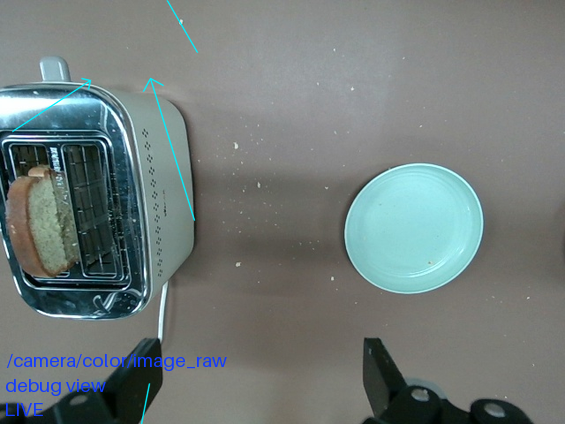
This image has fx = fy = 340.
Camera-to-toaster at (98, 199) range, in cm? 37.4
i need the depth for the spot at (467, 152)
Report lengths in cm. 48.6
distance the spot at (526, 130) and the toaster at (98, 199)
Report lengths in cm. 56.2
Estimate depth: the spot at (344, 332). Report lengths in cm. 57.1
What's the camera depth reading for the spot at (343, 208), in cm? 51.6
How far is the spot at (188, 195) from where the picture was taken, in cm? 48.5
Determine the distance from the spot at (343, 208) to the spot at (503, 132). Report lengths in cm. 24.6
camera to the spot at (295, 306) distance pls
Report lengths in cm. 56.3
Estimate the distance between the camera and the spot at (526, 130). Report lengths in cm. 47.4
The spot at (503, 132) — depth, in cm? 47.7
